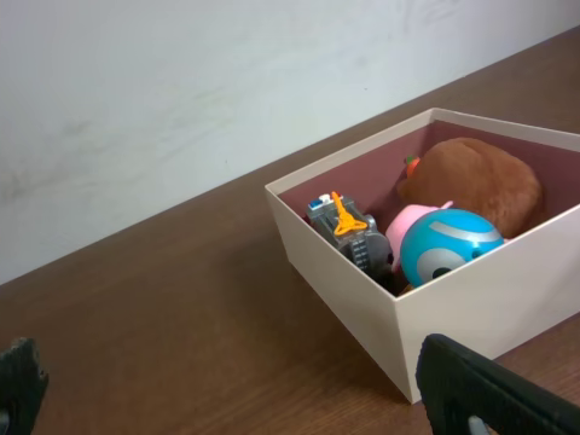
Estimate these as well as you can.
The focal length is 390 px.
> Sideways distance, fingertips to the blue ball @ x=452, y=236? Round it. Don't use digits.
Right: five inches.
> How far do the arm's fingertips sit from the brown plush @ x=468, y=174? Round it. Don't use digits.
Eleven inches.
> The blue ball @ x=452, y=236 is how far from the camera? Round it. Don't use digits.
Ten inches.
